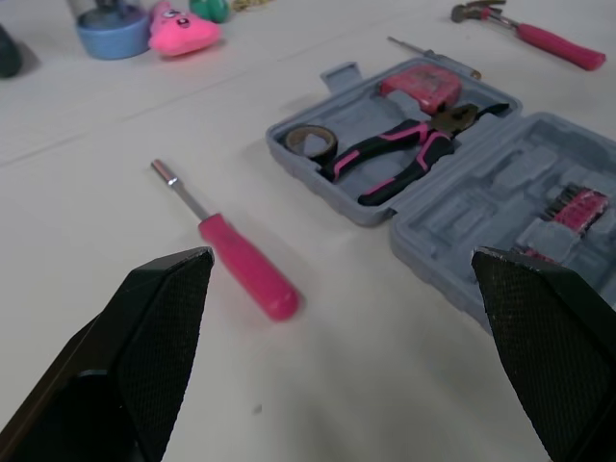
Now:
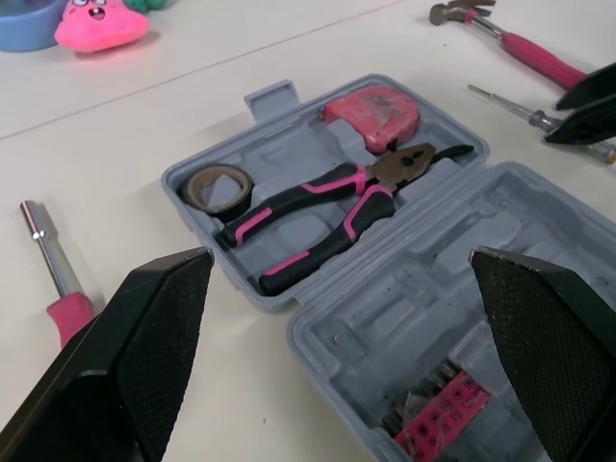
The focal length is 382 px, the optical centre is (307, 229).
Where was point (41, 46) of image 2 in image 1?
[133, 54]
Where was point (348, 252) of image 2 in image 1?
[424, 178]
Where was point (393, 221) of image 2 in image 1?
[455, 156]
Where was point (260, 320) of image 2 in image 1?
[360, 233]
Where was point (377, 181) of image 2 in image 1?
[436, 130]
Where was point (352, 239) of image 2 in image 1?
[425, 169]
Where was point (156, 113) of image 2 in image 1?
[240, 96]
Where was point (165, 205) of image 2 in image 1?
[265, 159]
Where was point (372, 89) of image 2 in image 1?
[418, 67]
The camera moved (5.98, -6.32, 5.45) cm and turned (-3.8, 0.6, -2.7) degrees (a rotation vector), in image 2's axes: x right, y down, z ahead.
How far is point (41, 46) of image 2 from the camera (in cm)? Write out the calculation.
Match in image 1: (133, 54)
Lens distortion: small
Without the rotation = (133, 54) rotated by (3.8, -0.6, 2.7) degrees = (131, 13)
Shift in x = 131 - 41 = 90 px
Pixels from centre = 131 - 307 = -176 px
Depth = (focal length * move right - pixels from centre * move ahead) / shift = (382 * 5.98 - (-176) * 5.45) / 90 = (2284.36 - (-959.2)) / 90 = 3243.56 / 90 = 36.0 cm
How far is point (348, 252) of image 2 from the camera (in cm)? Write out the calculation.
Match in image 1: (424, 178)
Lens distortion: small
Without the rotation = (424, 178) rotated by (3.8, -0.6, 2.7) degrees = (424, 158)
Shift in y = 158 - 252 = -94 px
Pixels from centre = 158 - 229 = -71 px
Depth = (focal length * move down - pixels from centre * move ahead) / shift = (382 * (-6.32) - (-71) * 5.45) / (-94) = (-2414.24 - (-386.95)) / (-94) = -2027.29 / (-94) = 21.6 cm
